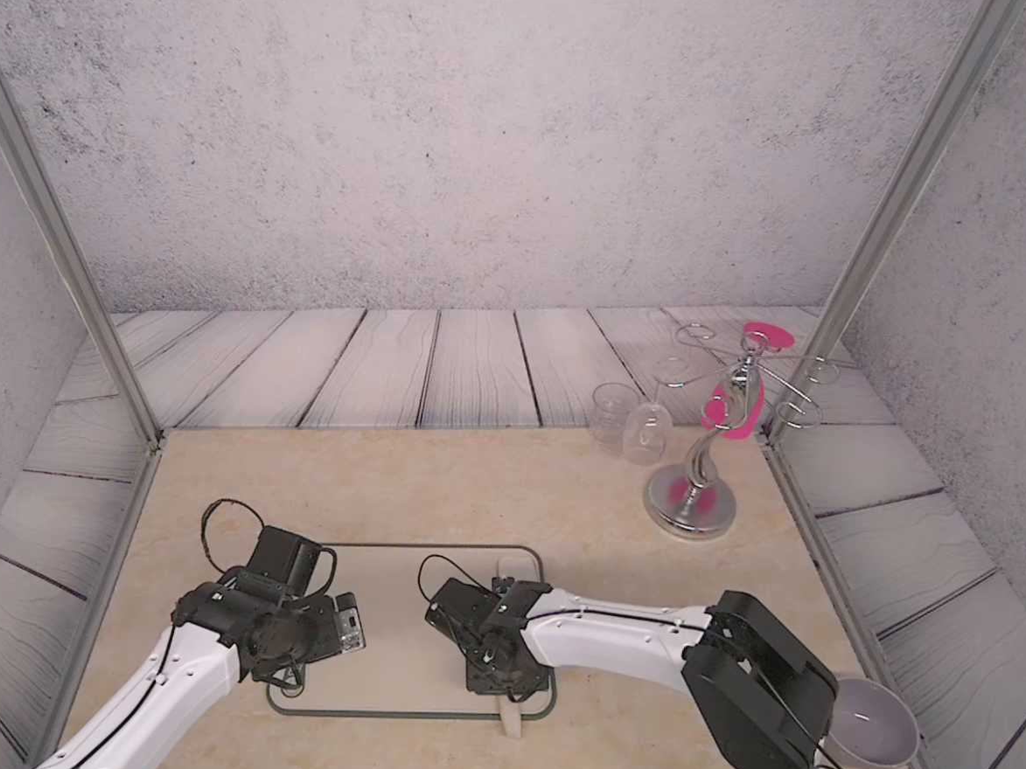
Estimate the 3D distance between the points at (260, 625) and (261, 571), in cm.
7.7
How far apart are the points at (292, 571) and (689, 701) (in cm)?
37.5
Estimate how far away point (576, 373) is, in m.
1.178
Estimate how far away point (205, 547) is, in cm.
67.5
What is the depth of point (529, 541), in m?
1.081
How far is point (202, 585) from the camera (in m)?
0.596
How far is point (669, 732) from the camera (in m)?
0.876
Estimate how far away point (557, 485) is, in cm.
115.9
